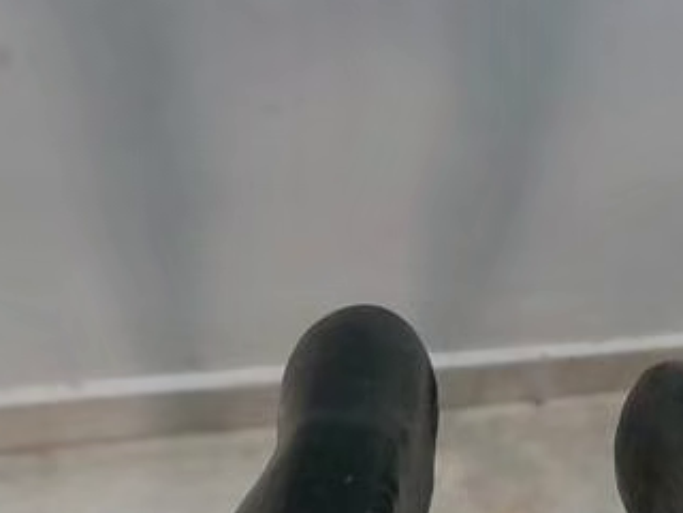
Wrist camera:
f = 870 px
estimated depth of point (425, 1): 63.8 centimetres
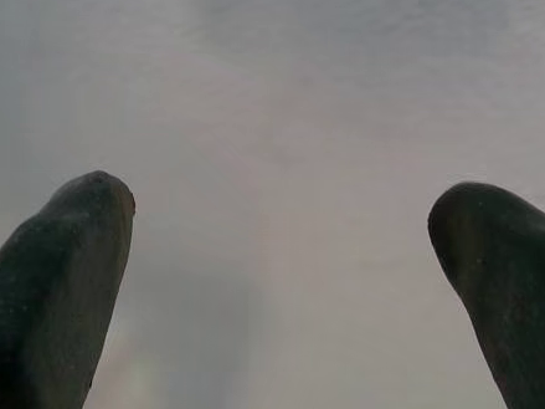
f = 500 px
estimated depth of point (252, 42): 22.1 centimetres
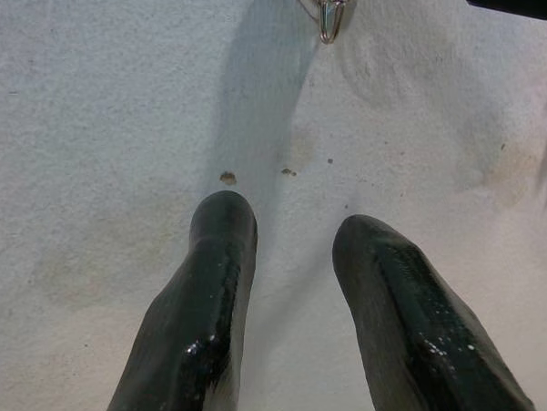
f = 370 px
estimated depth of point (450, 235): 29.0 centimetres
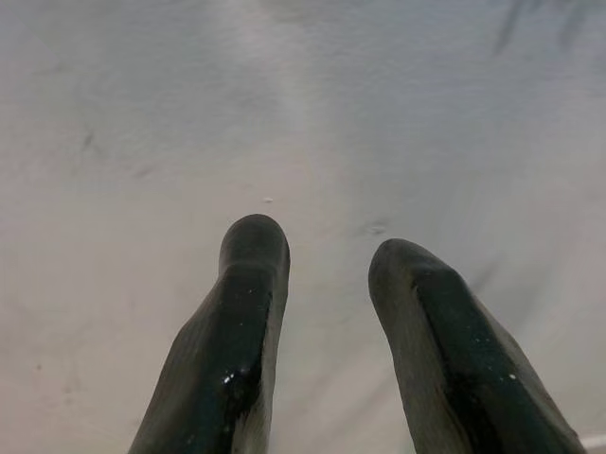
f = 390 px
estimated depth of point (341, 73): 22.0 centimetres
